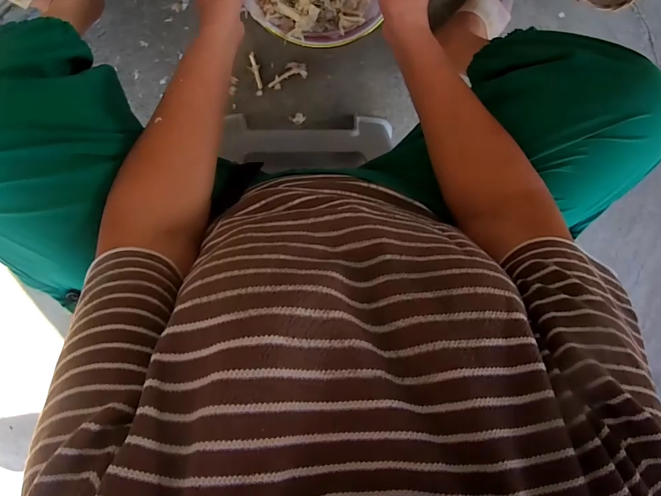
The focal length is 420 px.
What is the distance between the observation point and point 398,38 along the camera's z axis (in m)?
0.38

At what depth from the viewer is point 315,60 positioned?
72.1 centimetres

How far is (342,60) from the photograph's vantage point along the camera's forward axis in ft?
2.43

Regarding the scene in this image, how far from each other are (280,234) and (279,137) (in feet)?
1.49

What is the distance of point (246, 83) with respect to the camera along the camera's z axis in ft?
2.32

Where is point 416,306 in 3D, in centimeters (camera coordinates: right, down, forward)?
(4.8, 3.3, 22.8)

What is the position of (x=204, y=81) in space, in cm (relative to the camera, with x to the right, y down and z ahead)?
(-11.4, -15.2, 34.8)

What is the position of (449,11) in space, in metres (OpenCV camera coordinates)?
(0.234, -0.440, 0.672)

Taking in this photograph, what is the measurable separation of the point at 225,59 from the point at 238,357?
300mm

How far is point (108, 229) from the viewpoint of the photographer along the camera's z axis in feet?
0.98

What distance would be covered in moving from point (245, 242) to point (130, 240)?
0.10 metres

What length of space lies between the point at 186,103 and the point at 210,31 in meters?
0.09

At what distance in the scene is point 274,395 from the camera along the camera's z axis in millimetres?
188

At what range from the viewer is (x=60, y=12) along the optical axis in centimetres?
43.0

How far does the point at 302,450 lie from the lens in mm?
176

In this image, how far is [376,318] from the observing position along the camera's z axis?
0.23m
